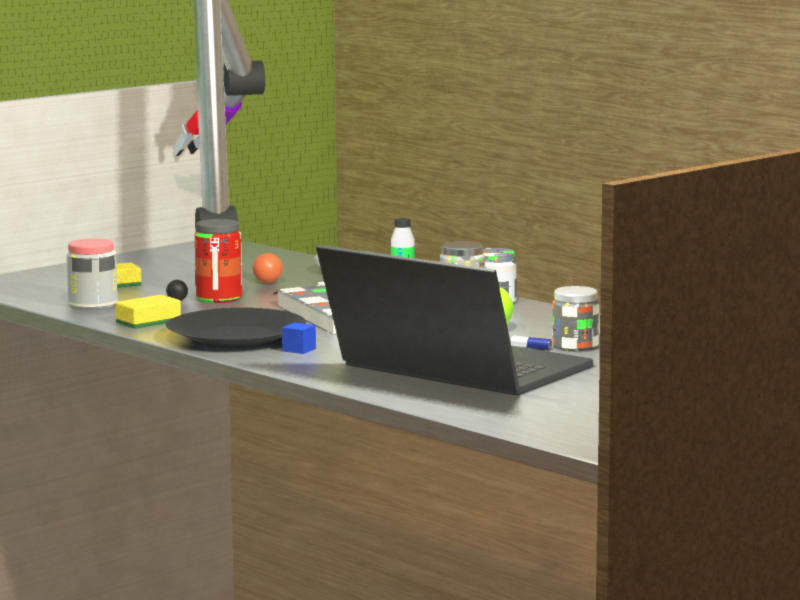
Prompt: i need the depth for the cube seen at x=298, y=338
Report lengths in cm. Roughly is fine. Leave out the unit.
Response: 353

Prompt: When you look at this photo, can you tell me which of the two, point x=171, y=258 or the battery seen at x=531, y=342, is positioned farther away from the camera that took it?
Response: point x=171, y=258

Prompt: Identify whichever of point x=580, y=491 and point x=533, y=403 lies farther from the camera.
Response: point x=580, y=491

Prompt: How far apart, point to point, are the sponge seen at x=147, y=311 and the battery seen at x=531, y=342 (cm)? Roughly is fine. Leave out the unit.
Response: 67

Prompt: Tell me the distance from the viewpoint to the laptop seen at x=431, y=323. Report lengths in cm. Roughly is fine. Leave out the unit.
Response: 330

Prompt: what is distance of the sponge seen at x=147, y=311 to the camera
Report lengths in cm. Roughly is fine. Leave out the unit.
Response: 373

